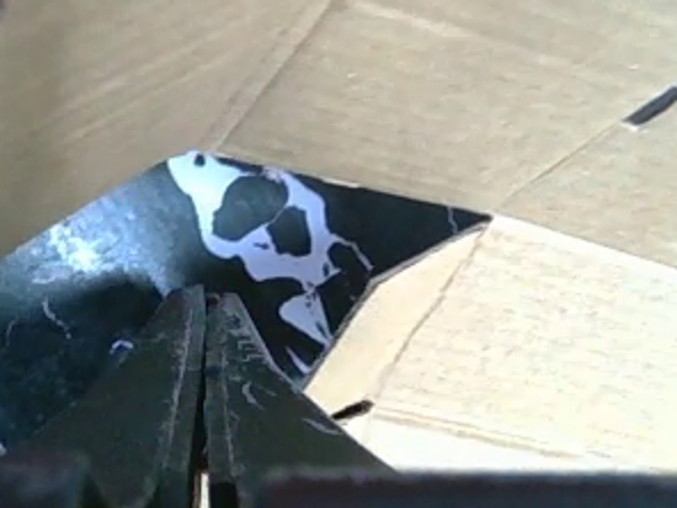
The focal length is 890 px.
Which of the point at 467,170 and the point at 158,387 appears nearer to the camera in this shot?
the point at 158,387

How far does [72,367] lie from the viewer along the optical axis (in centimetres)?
16.3

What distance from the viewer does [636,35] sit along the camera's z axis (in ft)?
0.402

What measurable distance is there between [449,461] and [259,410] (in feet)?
0.356

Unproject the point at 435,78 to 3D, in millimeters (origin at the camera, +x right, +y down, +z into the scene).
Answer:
(13, -24, 125)

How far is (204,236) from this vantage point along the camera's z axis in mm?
174

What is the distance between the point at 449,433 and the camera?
0.192 meters

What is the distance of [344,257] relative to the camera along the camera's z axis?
7.40 inches

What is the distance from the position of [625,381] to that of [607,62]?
9.7 centimetres

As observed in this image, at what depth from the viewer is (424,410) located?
187 mm

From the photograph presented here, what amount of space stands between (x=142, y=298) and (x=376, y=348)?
0.152 feet

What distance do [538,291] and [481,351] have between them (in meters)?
0.016

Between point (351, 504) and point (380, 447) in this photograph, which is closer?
point (351, 504)

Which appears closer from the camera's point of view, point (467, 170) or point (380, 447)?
point (467, 170)

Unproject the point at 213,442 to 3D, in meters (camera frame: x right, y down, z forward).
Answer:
(-0.012, 0.018, 0.085)

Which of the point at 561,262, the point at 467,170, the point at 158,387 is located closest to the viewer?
the point at 158,387

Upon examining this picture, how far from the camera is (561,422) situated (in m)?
0.202

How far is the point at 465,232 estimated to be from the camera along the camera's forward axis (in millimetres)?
176

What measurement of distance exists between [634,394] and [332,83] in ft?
0.393

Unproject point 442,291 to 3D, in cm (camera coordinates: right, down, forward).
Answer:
(2.0, 0.7, 17.8)

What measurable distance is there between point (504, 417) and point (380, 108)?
0.091 meters

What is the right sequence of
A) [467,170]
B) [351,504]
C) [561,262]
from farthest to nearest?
1. [561,262]
2. [467,170]
3. [351,504]

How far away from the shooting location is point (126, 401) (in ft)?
0.311
